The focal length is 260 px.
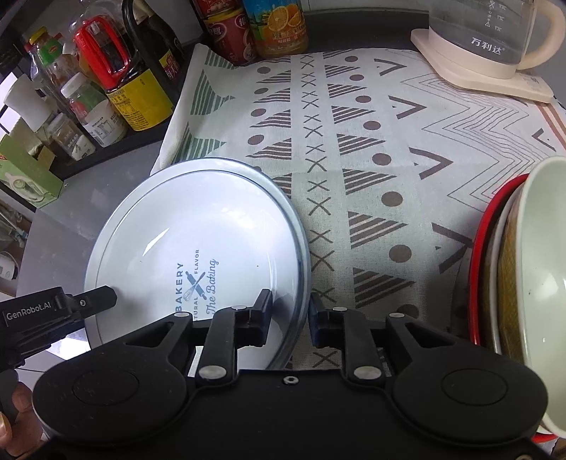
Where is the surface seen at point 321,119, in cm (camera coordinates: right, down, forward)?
(3.2, -11.5, 25.2)

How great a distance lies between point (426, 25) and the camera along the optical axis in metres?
0.286

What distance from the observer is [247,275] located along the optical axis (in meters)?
0.167

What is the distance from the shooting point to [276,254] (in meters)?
0.159

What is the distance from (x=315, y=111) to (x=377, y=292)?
7.60 inches

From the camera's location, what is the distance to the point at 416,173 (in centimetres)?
20.5

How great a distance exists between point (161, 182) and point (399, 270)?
7.52 inches

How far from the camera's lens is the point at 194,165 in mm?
181

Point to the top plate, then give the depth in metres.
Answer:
(198, 248), 0.182 metres

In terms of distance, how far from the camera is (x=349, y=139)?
0.770ft

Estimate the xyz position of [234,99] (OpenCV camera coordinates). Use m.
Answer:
(-0.070, -0.165, 0.293)

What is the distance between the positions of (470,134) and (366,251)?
0.175m

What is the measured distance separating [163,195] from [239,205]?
66mm

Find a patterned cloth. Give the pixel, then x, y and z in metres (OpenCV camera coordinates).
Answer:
(371, 149), at (0.074, -0.076, 0.225)

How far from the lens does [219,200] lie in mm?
180

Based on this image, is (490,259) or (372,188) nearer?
(490,259)

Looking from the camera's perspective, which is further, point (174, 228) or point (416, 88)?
point (416, 88)

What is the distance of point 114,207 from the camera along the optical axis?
271mm
